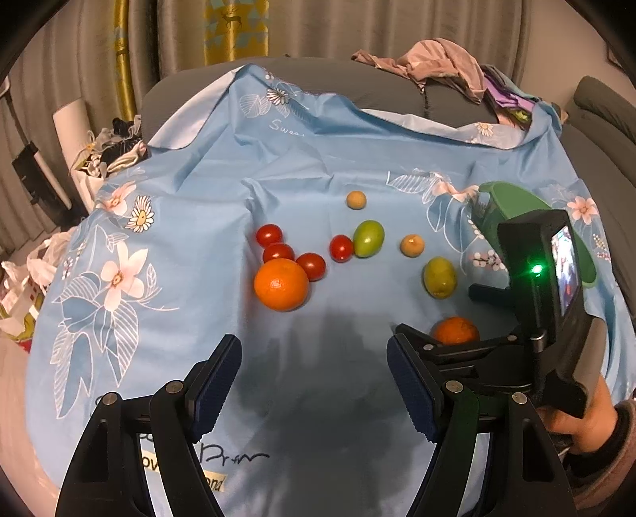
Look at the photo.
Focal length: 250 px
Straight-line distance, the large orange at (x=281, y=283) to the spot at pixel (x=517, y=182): 71.2cm.
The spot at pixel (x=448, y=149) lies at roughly 53.9cm from the camera.
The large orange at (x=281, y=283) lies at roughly 19.1cm from the camera.
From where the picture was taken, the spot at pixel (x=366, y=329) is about 20.4cm away.
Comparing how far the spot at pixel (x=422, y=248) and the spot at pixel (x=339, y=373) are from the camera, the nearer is the spot at pixel (x=339, y=373).
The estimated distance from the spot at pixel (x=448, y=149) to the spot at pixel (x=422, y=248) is 45.6cm.
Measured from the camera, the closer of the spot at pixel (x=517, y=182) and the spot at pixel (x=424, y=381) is the spot at pixel (x=424, y=381).
